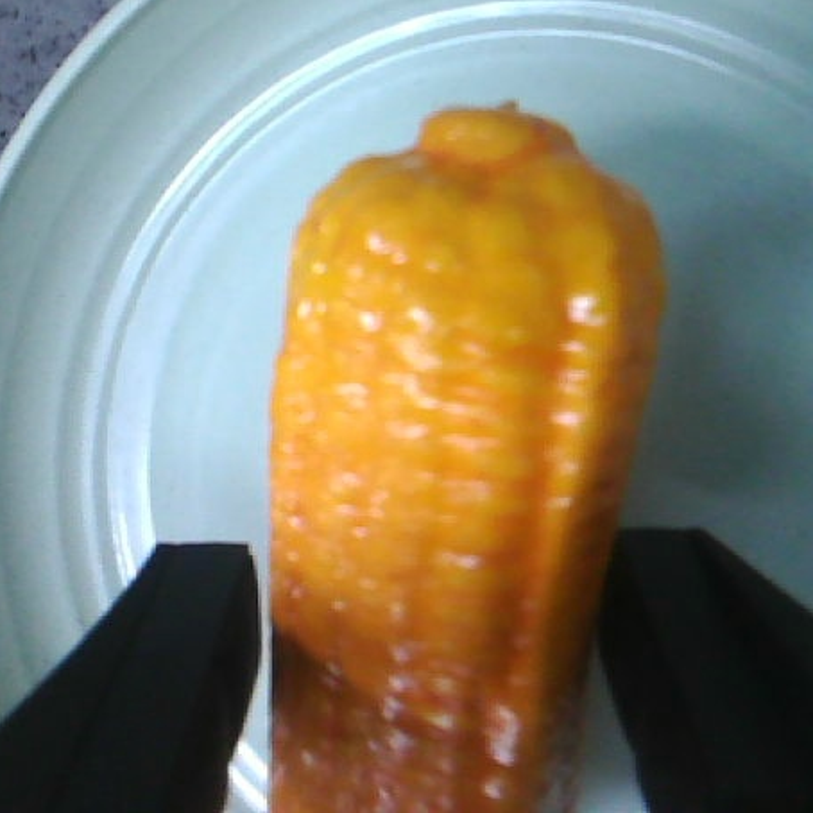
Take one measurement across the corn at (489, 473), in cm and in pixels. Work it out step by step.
Actual span ≈ 4.4 cm
Edges: (273, 442), (622, 493)
Span in pixels = √((622 - 273)² + (493 - 442)²) = 353 px
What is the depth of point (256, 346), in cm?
16.2
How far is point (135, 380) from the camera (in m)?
0.169
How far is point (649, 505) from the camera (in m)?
0.144
